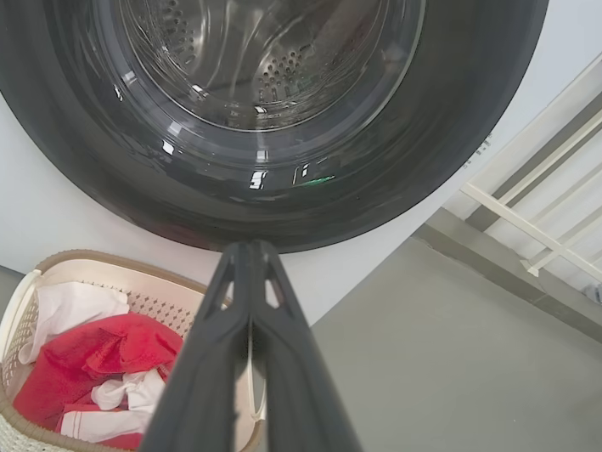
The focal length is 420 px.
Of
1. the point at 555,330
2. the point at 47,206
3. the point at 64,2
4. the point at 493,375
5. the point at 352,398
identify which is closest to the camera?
the point at 64,2

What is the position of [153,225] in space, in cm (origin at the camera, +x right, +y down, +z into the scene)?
(-17.6, 0.1, 47.8)

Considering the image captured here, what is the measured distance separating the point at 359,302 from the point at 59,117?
2.891ft

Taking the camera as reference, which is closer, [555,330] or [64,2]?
[64,2]

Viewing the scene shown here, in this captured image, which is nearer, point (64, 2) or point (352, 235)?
point (64, 2)

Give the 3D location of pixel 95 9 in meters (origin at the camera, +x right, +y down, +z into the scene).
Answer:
(-0.203, -0.216, 0.381)

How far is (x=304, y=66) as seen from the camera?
0.461m

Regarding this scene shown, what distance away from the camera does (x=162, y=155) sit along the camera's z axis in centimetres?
44.5

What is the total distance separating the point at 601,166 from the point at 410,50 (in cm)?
164.7

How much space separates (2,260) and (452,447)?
0.932 m

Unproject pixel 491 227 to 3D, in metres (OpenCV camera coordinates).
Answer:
(0.880, 0.008, 2.030)

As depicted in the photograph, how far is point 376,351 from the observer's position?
0.999 meters

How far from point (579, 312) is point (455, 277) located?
747mm

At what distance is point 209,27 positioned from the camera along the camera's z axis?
0.433m

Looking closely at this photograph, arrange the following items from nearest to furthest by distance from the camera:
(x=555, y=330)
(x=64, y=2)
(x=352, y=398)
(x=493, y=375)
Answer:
(x=64, y=2), (x=352, y=398), (x=493, y=375), (x=555, y=330)

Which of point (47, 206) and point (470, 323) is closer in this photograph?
point (47, 206)

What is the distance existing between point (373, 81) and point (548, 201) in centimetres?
172.8

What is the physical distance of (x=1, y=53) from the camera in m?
0.347

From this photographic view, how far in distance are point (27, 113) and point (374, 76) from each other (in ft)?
1.195

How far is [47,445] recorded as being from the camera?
34.5cm

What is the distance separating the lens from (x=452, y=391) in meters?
1.072

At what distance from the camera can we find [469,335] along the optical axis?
1.360 metres

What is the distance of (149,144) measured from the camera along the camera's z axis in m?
0.437
